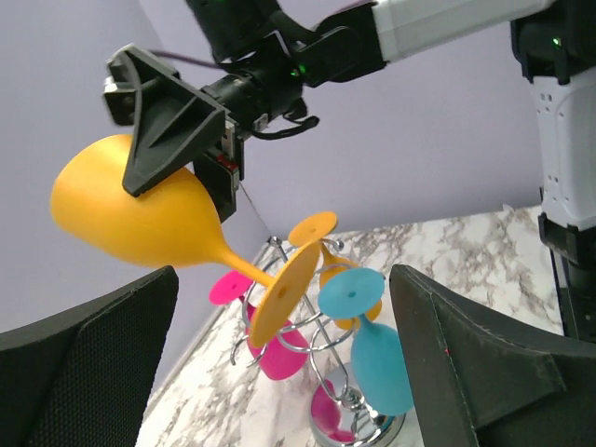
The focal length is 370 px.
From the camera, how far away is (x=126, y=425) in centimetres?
10.4

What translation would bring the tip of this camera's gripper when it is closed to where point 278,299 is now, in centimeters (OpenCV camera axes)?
(-0.5, 2.1, 5.4)

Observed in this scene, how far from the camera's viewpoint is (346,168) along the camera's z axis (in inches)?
36.76

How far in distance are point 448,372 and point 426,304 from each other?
0.86 inches

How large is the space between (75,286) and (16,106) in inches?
13.11

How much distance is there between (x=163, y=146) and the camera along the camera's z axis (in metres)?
0.235

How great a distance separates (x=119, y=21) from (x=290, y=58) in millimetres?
710

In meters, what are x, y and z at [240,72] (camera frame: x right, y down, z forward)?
(-0.054, -0.139, 0.324)

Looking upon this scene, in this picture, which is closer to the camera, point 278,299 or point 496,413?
point 496,413

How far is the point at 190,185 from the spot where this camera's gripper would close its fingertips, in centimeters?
11.9

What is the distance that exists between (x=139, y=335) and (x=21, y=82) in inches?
29.70

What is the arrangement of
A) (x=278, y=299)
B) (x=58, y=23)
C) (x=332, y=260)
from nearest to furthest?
(x=278, y=299) → (x=332, y=260) → (x=58, y=23)

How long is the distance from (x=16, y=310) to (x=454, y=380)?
723mm

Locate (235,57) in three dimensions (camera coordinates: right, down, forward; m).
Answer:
(-0.059, -0.151, 0.321)

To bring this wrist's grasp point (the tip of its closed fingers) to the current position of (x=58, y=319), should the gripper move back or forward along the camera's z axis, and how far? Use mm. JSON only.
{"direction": "back", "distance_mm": 59}

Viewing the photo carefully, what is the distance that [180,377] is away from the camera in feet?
2.551

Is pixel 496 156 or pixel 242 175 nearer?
pixel 242 175

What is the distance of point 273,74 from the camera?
0.329m

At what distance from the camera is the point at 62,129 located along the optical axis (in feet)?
2.269

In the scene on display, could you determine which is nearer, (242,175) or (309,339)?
(242,175)

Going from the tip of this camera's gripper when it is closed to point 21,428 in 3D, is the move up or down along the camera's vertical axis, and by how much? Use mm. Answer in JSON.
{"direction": "down", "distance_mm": 18}

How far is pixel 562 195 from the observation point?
0.445 meters

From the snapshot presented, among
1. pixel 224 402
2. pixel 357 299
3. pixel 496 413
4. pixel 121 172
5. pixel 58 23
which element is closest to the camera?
pixel 496 413

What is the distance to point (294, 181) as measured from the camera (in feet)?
3.349

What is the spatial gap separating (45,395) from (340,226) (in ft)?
3.269

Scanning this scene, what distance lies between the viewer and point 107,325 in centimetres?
9.4

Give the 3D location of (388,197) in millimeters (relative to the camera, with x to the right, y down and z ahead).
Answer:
(224, -78, 936)
